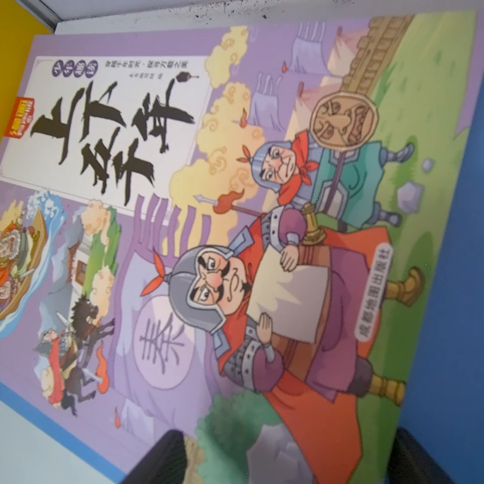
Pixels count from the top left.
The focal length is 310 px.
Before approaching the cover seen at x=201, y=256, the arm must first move 3 cm left and 4 cm up.
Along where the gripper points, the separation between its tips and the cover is 5 cm.
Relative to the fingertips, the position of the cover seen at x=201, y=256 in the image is higher.
